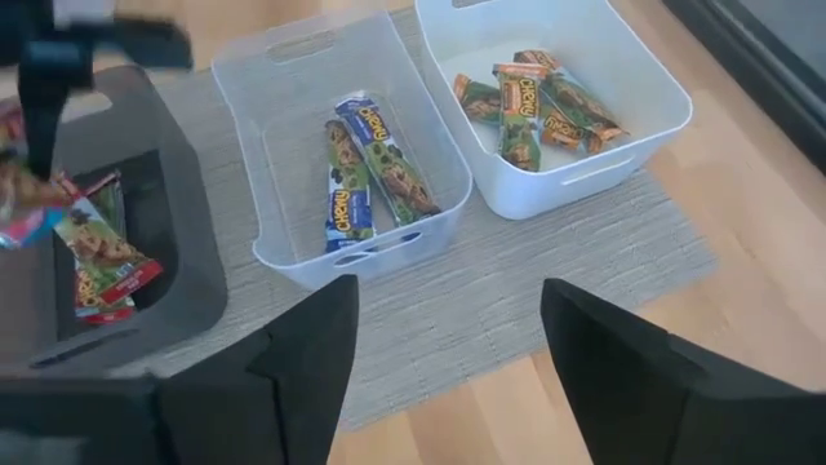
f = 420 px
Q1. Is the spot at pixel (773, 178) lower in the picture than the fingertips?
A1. no

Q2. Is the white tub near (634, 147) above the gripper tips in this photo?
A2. yes

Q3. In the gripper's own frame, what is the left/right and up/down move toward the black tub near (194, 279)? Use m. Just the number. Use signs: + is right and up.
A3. [-0.15, -0.07]

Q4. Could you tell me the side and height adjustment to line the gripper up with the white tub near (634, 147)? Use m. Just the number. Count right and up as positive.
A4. [0.13, 0.01]

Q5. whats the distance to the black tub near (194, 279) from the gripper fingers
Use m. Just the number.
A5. 0.22

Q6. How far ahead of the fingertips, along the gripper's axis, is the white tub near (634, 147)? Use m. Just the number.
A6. 0.17

